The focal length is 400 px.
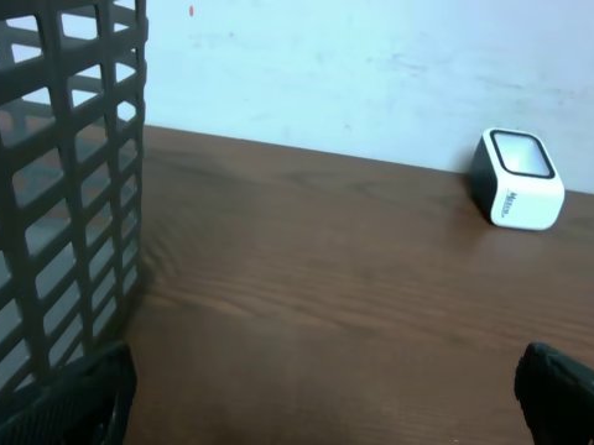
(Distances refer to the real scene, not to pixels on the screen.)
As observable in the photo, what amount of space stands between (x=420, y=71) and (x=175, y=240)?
40.1 cm

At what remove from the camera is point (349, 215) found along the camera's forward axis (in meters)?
0.465

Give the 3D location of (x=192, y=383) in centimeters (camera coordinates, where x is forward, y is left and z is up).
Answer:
(26.6, 6.8, -10.6)

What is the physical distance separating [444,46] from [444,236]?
26.8 cm

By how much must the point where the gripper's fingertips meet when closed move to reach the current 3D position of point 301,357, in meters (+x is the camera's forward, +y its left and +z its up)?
(0.197, 0.002, -0.065)

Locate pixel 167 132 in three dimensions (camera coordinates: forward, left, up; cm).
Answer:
(59.3, 18.6, 13.0)

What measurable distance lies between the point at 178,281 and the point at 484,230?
0.353m

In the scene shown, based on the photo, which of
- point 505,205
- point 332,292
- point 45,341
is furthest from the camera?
point 505,205

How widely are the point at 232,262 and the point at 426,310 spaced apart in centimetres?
17.9

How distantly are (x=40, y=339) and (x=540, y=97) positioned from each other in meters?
0.637

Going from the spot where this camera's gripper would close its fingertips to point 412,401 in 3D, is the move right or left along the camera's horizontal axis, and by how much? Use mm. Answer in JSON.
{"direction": "right", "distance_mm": 75}

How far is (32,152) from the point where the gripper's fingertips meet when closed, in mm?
118

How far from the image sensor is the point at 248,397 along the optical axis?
0.859 ft

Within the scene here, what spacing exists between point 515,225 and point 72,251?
1.548 ft

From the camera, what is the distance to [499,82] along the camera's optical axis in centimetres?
54.7

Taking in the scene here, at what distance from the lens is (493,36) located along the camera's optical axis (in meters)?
0.517

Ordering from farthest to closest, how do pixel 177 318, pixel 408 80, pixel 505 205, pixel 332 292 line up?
1. pixel 408 80
2. pixel 505 205
3. pixel 332 292
4. pixel 177 318

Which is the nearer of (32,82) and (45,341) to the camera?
(32,82)

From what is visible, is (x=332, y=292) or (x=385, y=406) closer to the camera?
(x=385, y=406)

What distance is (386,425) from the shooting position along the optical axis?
25.5 centimetres

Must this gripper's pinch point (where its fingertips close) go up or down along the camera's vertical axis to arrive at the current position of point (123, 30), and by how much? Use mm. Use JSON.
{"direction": "up", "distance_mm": 121}

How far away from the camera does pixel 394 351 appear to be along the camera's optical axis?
30.6 cm

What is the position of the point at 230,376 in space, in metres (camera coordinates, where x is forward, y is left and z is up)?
(0.273, 0.044, -0.104)

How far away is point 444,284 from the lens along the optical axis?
38.0 cm

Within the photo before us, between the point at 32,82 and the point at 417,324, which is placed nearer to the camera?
the point at 32,82

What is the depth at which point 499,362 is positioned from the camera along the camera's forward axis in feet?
1.007

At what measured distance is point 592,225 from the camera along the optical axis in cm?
52.2
